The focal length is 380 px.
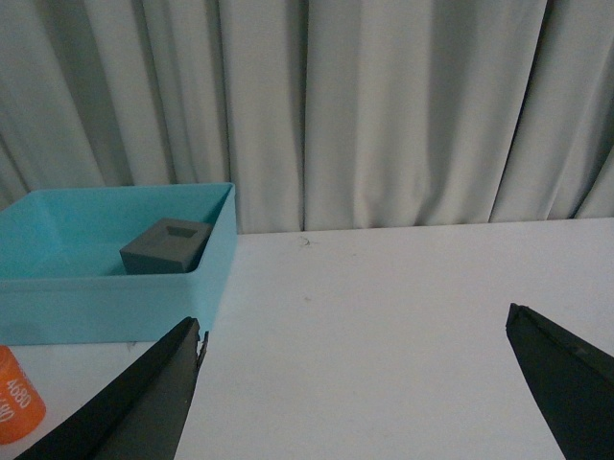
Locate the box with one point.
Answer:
(105, 297)

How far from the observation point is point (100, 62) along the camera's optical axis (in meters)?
0.481

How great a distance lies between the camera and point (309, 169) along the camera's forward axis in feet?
1.835

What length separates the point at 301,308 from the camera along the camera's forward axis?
48.6 centimetres

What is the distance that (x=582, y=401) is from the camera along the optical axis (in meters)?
0.076

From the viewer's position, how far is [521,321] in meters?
0.095

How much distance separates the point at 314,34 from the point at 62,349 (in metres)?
0.475

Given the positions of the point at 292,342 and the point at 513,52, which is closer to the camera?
the point at 292,342

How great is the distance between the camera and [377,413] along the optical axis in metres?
0.360

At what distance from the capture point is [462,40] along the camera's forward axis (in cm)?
47.8

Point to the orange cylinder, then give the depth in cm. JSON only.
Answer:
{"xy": [14, 407], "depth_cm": 33.5}

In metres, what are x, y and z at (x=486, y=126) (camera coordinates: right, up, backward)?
(0.252, 0.151, -0.532)

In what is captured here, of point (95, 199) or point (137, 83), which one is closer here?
point (137, 83)

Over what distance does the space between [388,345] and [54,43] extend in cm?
54.8

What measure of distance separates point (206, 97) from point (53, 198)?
289 mm

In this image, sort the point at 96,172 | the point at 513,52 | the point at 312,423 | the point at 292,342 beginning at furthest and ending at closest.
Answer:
1. the point at 96,172
2. the point at 513,52
3. the point at 292,342
4. the point at 312,423

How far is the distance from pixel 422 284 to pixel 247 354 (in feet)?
0.833

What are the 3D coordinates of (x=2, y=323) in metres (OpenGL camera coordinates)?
(-0.340, -0.099, -0.422)

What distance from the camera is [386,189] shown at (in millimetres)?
592
